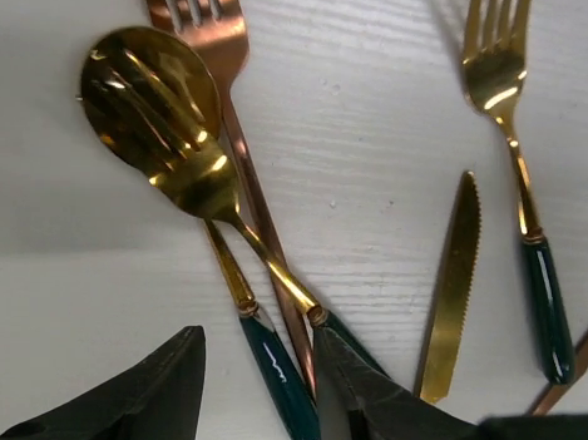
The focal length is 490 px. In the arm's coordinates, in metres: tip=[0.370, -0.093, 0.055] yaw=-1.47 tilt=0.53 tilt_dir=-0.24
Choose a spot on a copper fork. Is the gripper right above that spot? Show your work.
Copper fork: pixel (204, 19)
Spot straight below the gripper: (239, 288)
Offset right in the image ≈ -0.008 m
Offset up in the image ≈ 0.089 m
Image right, in the arm's axes = (cos(yaw), sin(yaw)) = (cos(-1.47), sin(-1.47)) = (0.101, -0.995)
Image up, in the arm's axes = (-sin(yaw), cos(yaw)) = (0.995, 0.101)
Move = offset right × image right + offset up × image up = -0.008 × (0.101, -0.995) + 0.089 × (0.995, 0.101) = (0.088, 0.017) m
New position = tip + move = (0.370, -0.093) + (0.088, 0.017) = (0.458, -0.076) m
Length of the move = √(0.088² + 0.017²) = 0.090 m
Lined up (within 0.02 m)? 0.090 ≥ 0.02, so no
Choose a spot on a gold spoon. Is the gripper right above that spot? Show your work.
Gold spoon: pixel (149, 123)
Spot straight below the gripper: (239, 288)
Offset right in the image ≈ -0.027 m
Offset up in the image ≈ 0.061 m
Image right, in the arm's axes = (cos(yaw), sin(yaw)) = (cos(-1.47), sin(-1.47)) = (0.101, -0.995)
Image up, in the arm's axes = (-sin(yaw), cos(yaw)) = (0.995, 0.101)
Move = offset right × image right + offset up × image up = -0.027 × (0.101, -0.995) + 0.061 × (0.995, 0.101) = (0.058, 0.033) m
New position = tip + move = (0.370, -0.093) + (0.058, 0.033) = (0.428, -0.060) m
Length of the move = √(0.058² + 0.033²) = 0.067 m
Lined up (within 0.02 m)? 0.067 ≥ 0.02, so no
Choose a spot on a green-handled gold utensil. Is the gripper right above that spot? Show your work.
Green-handled gold utensil: pixel (166, 57)
Spot straight below the gripper: (239, 288)
Offset right in the image ≈ -0.020 m
Offset up in the image ≈ 0.078 m
Image right, in the arm's axes = (cos(yaw), sin(yaw)) = (cos(-1.47), sin(-1.47)) = (0.101, -0.995)
Image up, in the arm's axes = (-sin(yaw), cos(yaw)) = (0.995, 0.101)
Move = offset right × image right + offset up × image up = -0.020 × (0.101, -0.995) + 0.078 × (0.995, 0.101) = (0.076, 0.028) m
New position = tip + move = (0.370, -0.093) + (0.076, 0.028) = (0.446, -0.065) m
Length of the move = √(0.076² + 0.028²) = 0.081 m
Lined up (within 0.02 m)? 0.081 ≥ 0.02, so no
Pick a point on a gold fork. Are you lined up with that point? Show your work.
Gold fork: pixel (494, 57)
Spot straight below the gripper: (239, 288)
Offset right in the image ≈ 0.090 m
Offset up in the image ≈ 0.079 m
Image right, in the arm's axes = (cos(yaw), sin(yaw)) = (cos(-1.47), sin(-1.47)) = (0.101, -0.995)
Image up, in the arm's axes = (-sin(yaw), cos(yaw)) = (0.995, 0.101)
Move = offset right × image right + offset up × image up = 0.090 × (0.101, -0.995) + 0.079 × (0.995, 0.101) = (0.088, -0.082) m
New position = tip + move = (0.370, -0.093) + (0.088, -0.082) = (0.458, -0.175) m
Length of the move = √(0.088² + (-0.082)²) = 0.120 m
Lined up (within 0.02 m)? 0.120 ≥ 0.02, so no
